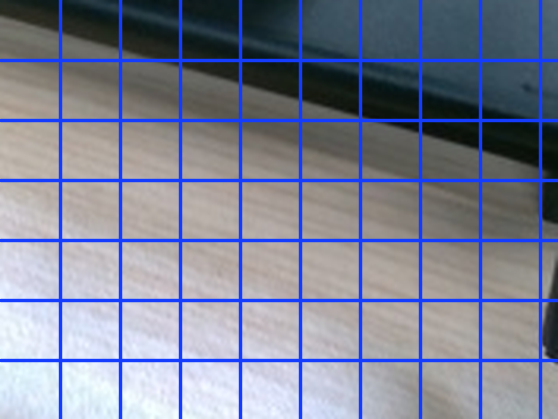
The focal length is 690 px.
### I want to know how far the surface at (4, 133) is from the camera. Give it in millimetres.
approximately 132 millimeters

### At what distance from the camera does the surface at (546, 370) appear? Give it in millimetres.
approximately 126 millimeters

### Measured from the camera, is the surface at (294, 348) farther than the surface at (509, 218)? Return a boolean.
false

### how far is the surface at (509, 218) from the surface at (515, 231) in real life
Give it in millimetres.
approximately 3 millimeters

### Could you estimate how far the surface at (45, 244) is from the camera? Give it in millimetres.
approximately 120 millimeters

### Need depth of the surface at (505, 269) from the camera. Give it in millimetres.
approximately 135 millimeters

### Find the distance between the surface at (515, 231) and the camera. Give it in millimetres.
approximately 141 millimeters

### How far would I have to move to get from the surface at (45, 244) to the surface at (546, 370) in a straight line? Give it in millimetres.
approximately 88 millimeters

